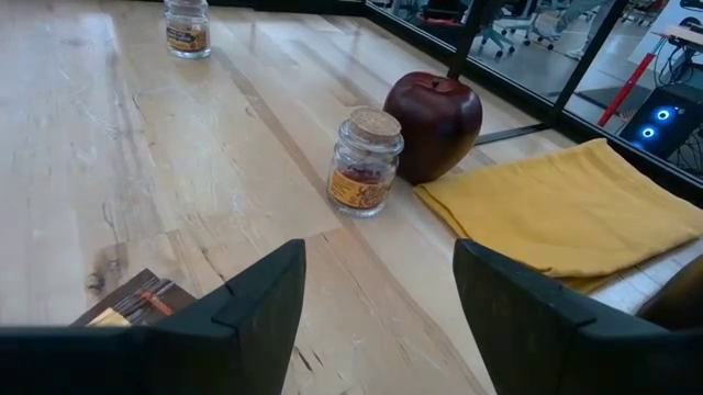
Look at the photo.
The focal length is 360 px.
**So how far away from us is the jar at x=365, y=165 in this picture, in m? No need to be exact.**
0.21

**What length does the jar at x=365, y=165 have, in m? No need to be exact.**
0.07

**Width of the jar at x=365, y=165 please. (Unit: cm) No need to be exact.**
4

